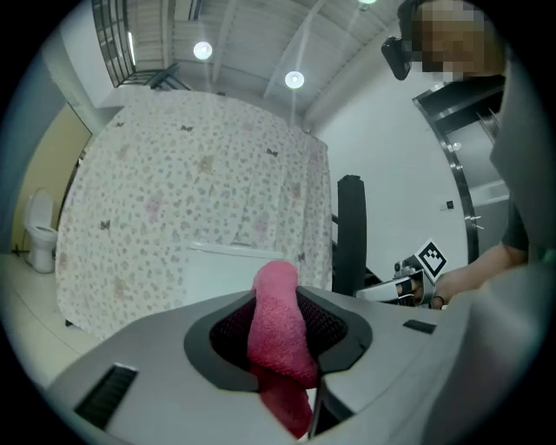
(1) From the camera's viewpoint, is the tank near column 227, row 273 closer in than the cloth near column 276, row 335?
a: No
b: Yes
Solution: a
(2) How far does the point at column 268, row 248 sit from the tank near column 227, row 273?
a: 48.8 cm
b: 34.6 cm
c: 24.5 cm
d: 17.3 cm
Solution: b
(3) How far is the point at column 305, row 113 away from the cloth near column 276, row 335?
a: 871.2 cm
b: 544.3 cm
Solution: b
